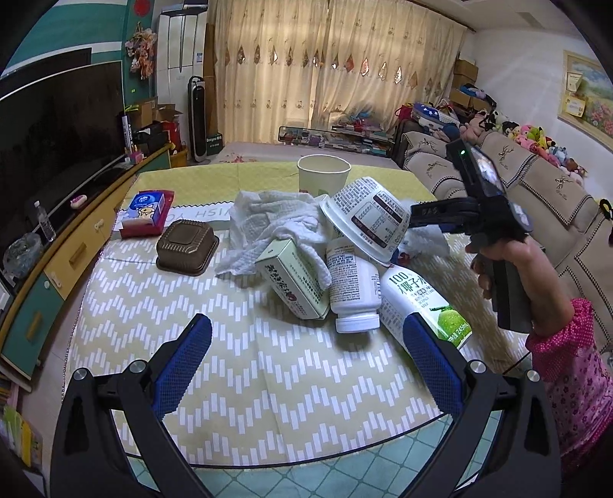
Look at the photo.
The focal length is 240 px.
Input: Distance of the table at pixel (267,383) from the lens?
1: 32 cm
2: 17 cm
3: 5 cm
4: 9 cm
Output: 2
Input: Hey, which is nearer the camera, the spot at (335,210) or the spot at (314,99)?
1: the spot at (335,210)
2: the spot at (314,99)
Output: 1
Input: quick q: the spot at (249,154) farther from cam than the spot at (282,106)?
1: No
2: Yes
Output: 1
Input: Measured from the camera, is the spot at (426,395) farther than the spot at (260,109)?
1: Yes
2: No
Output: 2
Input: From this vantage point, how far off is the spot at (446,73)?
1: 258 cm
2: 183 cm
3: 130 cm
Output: 2
